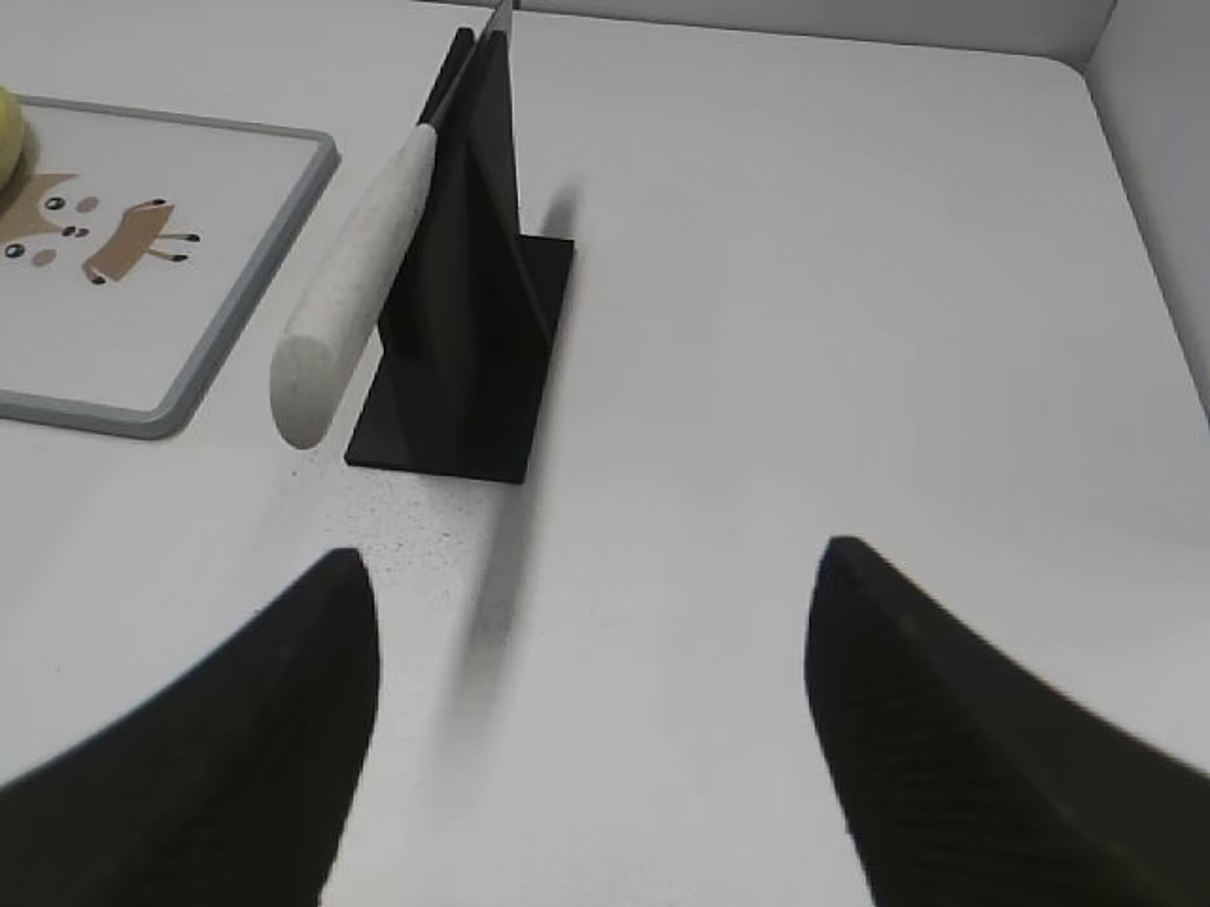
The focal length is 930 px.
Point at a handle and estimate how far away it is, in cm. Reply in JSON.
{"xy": [326, 339], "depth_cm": 24.8}
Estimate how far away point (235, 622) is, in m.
0.358
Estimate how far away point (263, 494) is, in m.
0.396
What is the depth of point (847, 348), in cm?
45.5
